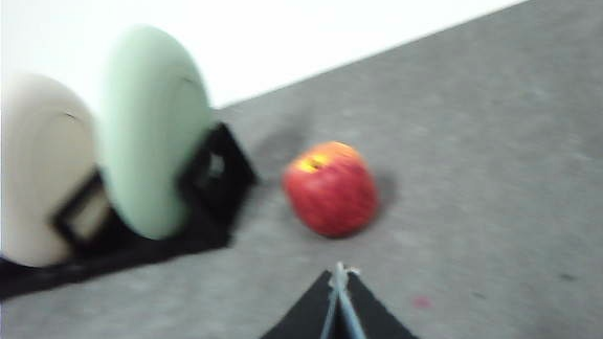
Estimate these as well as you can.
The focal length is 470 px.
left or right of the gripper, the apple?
left
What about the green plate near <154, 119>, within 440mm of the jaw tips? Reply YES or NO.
YES.
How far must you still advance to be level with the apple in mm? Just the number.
224
